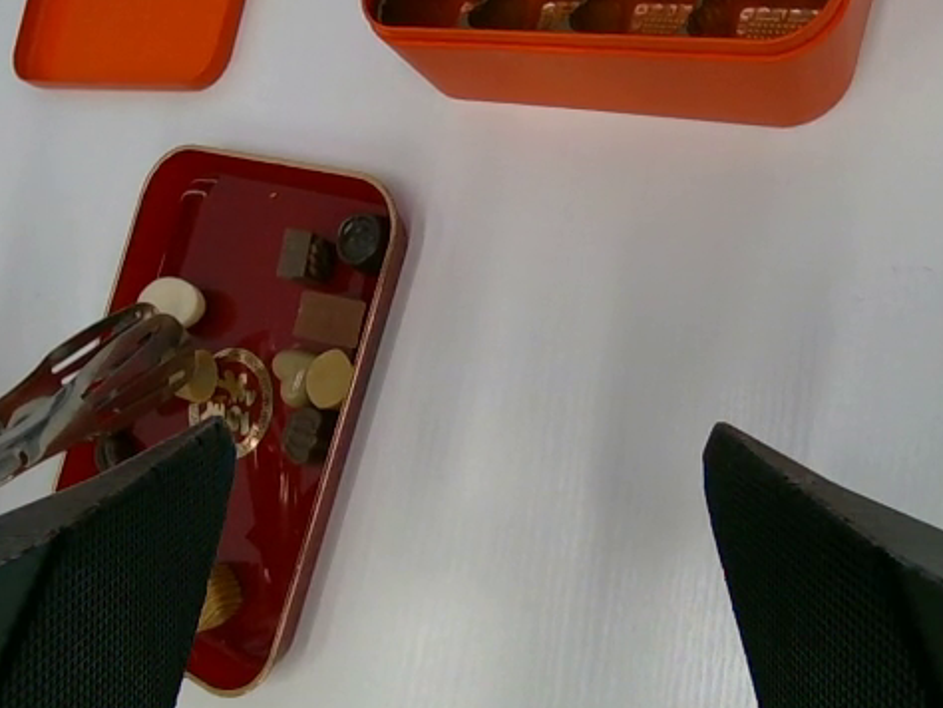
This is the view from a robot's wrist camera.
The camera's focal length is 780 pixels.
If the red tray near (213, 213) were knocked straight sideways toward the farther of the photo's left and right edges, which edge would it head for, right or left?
right
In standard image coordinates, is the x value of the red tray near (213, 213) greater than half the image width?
no
